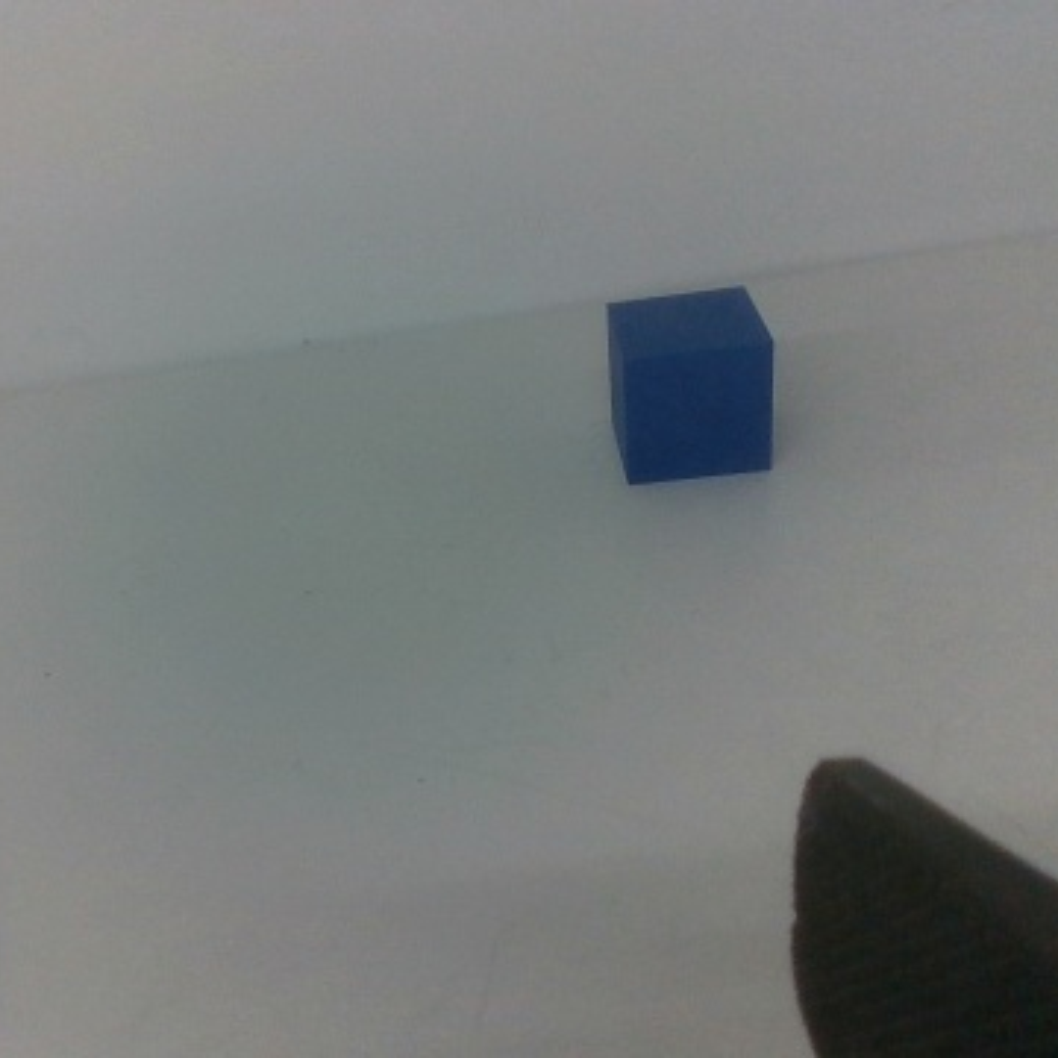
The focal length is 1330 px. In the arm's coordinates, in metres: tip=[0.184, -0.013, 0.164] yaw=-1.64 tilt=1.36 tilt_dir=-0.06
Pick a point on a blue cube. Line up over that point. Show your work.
Blue cube: pixel (689, 339)
Spot straight below the gripper: below the picture
Error right in the picture ≈ 0.103 m
Error up in the picture ≈ 0.325 m
Picture right, in the arm's axes = (cos(yaw), sin(yaw)) = (cos(-1.64), sin(-1.64)) = (-0.069, -0.998)
Picture up, in the arm's axes = (-sin(yaw), cos(yaw)) = (0.998, -0.069)
Move = error right × picture right + error up × picture up = 0.103 × (-0.069, -0.998) + 0.325 × (0.998, -0.069) = (0.317, -0.125) m
New position = tip + move = (0.184, -0.013) + (0.317, -0.125) = (0.501, -0.138) m
Length of the move = √(0.317² + (-0.125)²) = 0.341 m
Lined up to begin with (within 0.02 m)? 0.341 ≥ 0.02, so no
